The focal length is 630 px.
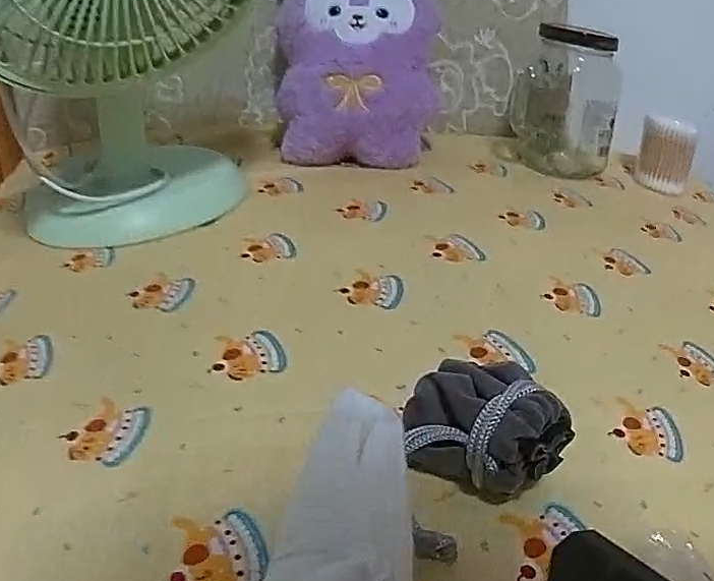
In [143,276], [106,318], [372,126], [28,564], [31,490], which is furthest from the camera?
[372,126]

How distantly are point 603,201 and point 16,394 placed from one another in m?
0.458

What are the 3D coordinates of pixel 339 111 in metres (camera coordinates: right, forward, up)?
(-0.014, 0.507, 0.150)

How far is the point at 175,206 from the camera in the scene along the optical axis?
0.421m

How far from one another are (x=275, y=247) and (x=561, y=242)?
0.193 m

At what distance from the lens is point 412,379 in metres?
0.277

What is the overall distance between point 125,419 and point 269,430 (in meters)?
0.063

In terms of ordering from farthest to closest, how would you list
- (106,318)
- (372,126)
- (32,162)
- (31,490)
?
(32,162)
(372,126)
(106,318)
(31,490)

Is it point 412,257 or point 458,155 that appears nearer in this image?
point 412,257

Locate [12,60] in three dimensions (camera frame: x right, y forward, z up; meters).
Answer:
(-0.181, 0.290, 0.137)

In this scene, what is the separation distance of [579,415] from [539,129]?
1.171 ft

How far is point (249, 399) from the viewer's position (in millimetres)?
261

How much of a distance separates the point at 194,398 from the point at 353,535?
0.161m

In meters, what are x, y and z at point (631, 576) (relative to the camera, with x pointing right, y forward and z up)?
(0.041, 0.079, -0.040)

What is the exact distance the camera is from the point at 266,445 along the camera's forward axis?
237 mm

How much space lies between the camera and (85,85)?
12.88 inches

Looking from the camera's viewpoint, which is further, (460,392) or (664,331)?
(664,331)

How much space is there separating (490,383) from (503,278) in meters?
0.156

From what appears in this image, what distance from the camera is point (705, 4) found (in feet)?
1.916

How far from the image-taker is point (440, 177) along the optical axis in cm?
51.9

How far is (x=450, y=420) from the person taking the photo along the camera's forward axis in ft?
0.716

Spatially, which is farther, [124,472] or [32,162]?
[32,162]

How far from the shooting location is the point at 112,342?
0.298m
